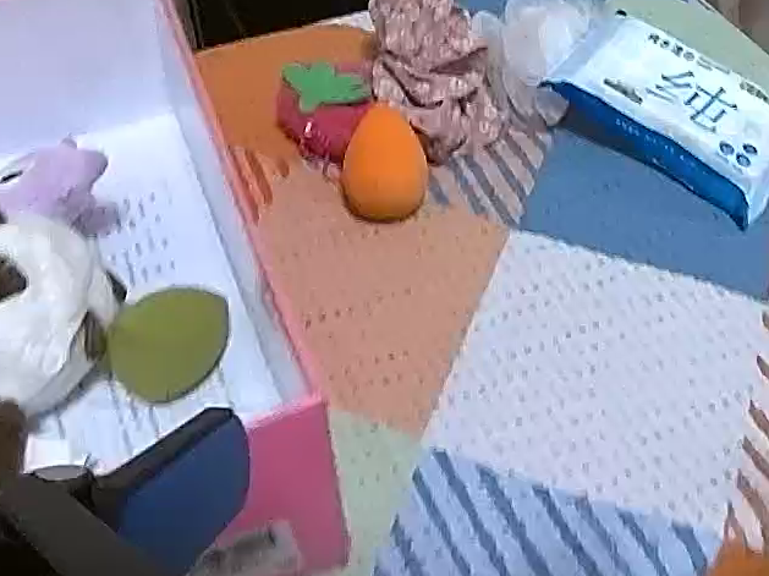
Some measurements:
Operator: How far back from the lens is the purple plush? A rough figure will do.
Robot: 14 inches
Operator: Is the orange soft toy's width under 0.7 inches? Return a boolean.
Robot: false
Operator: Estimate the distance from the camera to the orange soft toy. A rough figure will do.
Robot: 16 inches
